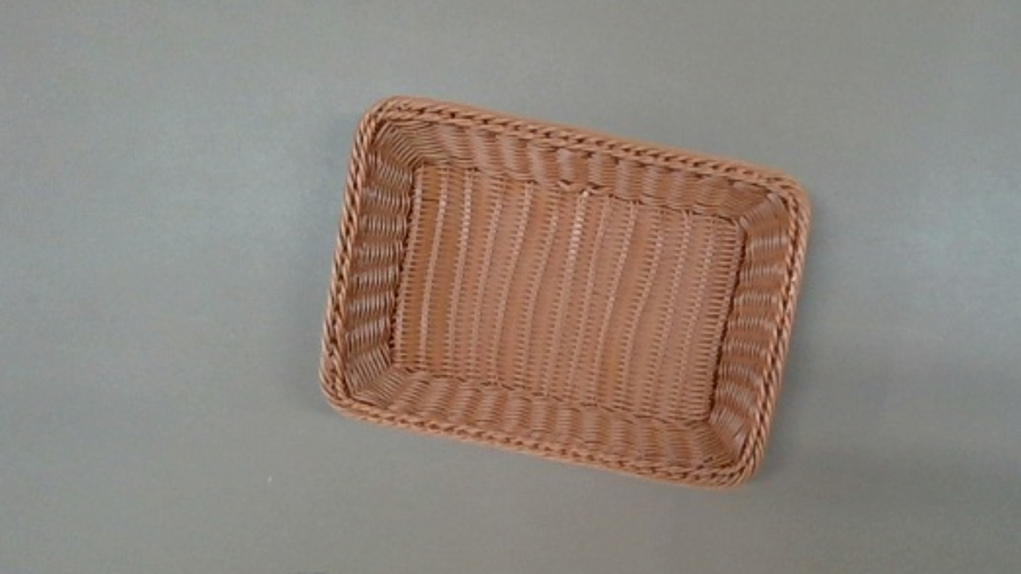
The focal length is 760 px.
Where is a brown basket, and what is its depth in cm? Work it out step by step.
Location: (559, 291)
Endpoints: (338, 247), (788, 338)
Size in the image = √((788 - 338)² + (338 - 247)²) = 459 px
Physical size ≈ 34.3 cm
Distance = focal length × physical size / size in the image = 760 × 34.3 / 459 = 56.8 cm
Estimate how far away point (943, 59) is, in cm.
61.1
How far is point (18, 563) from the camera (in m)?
0.646
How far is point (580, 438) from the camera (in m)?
0.593
